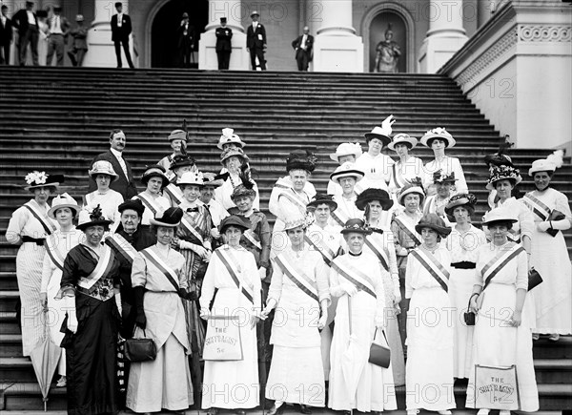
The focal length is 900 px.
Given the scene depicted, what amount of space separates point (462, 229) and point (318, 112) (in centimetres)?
808

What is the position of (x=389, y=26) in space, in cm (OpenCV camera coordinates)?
(338, -592, 2948)

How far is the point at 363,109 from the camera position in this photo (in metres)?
17.6

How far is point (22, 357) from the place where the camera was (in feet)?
32.3

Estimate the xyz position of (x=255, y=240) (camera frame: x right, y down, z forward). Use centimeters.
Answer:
(-33, 35, 954)

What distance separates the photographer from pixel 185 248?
932 centimetres

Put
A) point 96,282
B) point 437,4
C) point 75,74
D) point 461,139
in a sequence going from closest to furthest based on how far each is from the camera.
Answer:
1. point 96,282
2. point 461,139
3. point 75,74
4. point 437,4

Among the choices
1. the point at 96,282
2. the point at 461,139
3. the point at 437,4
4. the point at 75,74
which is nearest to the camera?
the point at 96,282

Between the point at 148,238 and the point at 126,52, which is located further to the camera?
the point at 126,52

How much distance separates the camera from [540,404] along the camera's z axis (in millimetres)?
9367

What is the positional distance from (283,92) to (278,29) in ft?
37.2

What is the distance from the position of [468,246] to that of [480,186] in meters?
4.71

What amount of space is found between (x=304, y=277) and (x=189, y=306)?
1.26 meters

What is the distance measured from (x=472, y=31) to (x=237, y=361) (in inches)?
859

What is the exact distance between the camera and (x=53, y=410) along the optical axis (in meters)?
9.16

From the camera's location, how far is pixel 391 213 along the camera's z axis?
10.1 meters

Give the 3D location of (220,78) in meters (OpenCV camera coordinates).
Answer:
(-1.39, -2.73, 19.16)

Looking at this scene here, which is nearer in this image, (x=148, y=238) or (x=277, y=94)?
(x=148, y=238)

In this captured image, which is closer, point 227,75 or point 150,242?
point 150,242

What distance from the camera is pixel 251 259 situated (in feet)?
29.6

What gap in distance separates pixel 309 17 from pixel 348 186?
1913 cm

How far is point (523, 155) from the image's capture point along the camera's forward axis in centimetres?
1509

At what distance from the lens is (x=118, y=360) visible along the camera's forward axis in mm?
8875
